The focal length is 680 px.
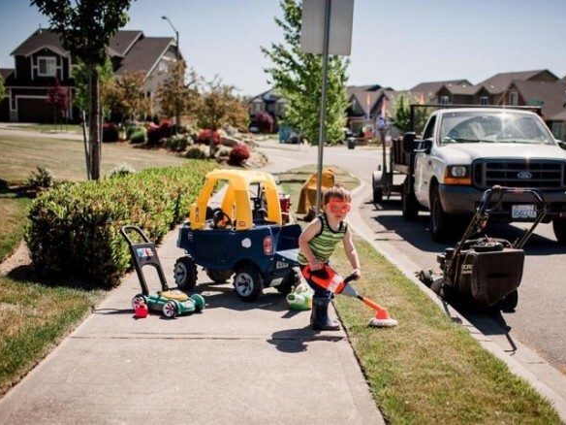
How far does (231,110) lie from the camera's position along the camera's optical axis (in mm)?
32468

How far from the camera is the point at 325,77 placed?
7850mm

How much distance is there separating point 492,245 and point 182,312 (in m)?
3.16

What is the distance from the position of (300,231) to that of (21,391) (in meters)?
3.52

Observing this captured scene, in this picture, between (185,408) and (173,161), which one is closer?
(185,408)

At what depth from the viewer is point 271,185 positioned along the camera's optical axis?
763cm

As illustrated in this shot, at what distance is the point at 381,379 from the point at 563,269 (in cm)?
568

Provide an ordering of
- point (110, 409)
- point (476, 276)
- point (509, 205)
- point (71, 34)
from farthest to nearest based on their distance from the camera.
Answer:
1. point (71, 34)
2. point (509, 205)
3. point (476, 276)
4. point (110, 409)

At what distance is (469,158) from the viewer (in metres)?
11.0

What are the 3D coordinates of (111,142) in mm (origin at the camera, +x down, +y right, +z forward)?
(-4178, -10170, 40494)

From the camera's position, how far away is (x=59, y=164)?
21.7m

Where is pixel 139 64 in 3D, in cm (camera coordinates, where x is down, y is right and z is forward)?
(-1367, -1330, 6294)

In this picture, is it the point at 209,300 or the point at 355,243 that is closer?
the point at 209,300

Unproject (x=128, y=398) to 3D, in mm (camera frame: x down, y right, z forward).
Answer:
(1209, -1007, 4434)

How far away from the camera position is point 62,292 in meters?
6.95

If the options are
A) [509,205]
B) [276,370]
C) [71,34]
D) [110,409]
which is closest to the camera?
[110,409]

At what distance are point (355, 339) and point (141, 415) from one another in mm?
2144

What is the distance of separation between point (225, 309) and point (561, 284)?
4.41 meters

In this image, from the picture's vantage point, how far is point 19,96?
6435cm

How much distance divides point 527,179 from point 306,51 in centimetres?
479

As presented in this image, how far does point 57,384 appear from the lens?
182 inches

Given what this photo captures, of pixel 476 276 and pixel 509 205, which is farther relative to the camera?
pixel 509 205

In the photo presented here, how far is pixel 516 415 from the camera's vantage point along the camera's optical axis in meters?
4.18
